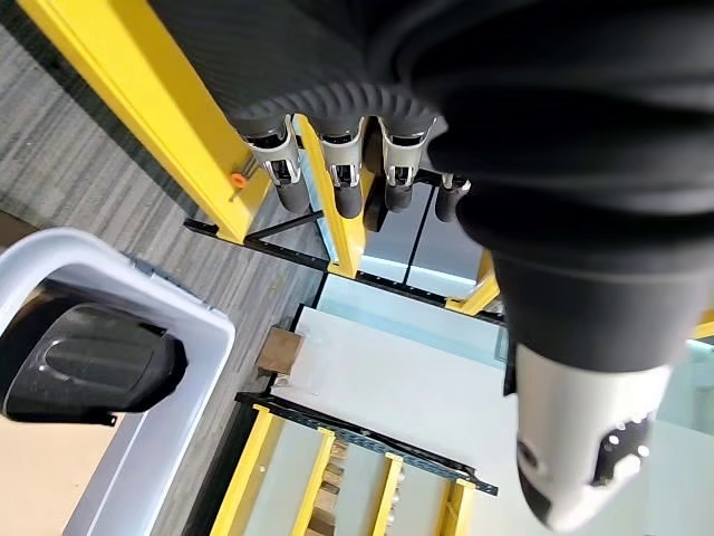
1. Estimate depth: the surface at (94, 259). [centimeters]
30.4 cm.
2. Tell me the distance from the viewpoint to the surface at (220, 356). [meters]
0.500 m.
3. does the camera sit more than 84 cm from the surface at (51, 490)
No.
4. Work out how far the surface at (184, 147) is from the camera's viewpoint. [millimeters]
628 mm.
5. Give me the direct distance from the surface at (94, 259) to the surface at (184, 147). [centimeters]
40.5 cm.
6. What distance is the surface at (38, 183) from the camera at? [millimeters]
583 mm.
